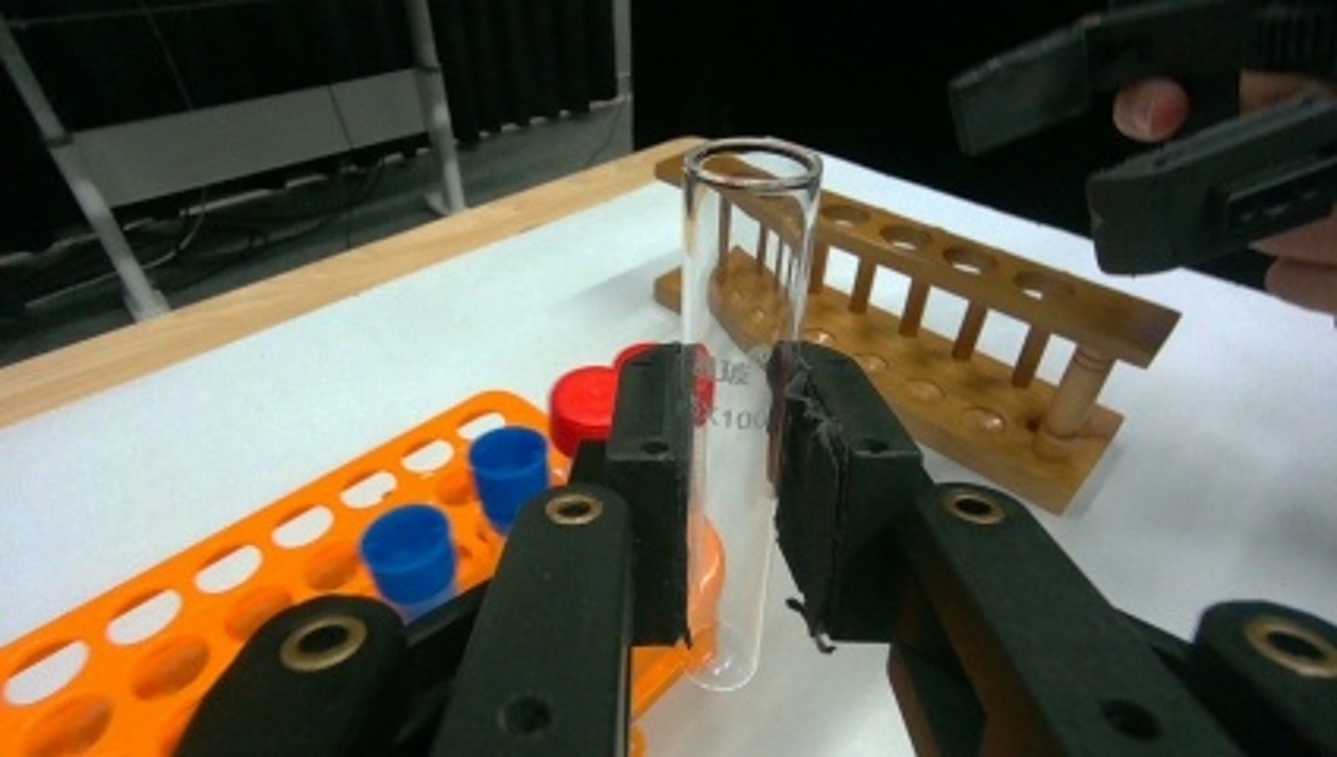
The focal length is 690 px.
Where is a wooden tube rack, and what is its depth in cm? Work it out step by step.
Location: (1020, 427)
Opposite edges: (933, 449), (1002, 252)
Apparent span = √((1002 - 933)² + (449 - 252)²) = 209 px
Real span ≈ 9.1 cm
Distance from the camera = focal length × real span / apparent span = 690 × 9.1 / 209 = 30.0 cm
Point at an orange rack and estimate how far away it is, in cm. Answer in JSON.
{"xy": [108, 673], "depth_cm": 17.6}
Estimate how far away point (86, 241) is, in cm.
173.6
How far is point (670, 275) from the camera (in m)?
0.41
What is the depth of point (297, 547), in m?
0.21
